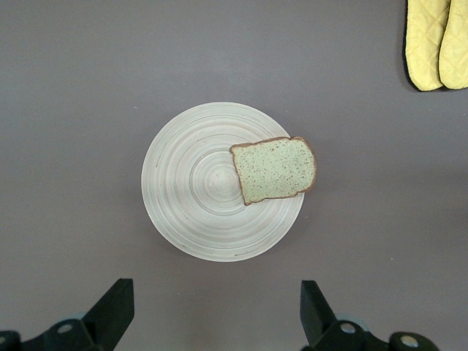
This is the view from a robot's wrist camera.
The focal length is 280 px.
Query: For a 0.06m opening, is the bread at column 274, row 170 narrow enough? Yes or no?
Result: no
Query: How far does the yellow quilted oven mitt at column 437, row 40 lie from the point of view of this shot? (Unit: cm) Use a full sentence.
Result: From the lens, the yellow quilted oven mitt at column 437, row 40 is about 49.7cm away.
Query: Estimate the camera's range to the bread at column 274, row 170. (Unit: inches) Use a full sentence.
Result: From where the picture was taken, the bread at column 274, row 170 is about 19.9in away.
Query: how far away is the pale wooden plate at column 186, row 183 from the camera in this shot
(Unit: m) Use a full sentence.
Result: In camera coordinates, the pale wooden plate at column 186, row 183 has a depth of 0.541m.
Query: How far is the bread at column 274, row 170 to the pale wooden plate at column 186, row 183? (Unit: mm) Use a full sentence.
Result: In the real scene, the bread at column 274, row 170 and the pale wooden plate at column 186, row 183 are separated by 168mm, point to point.
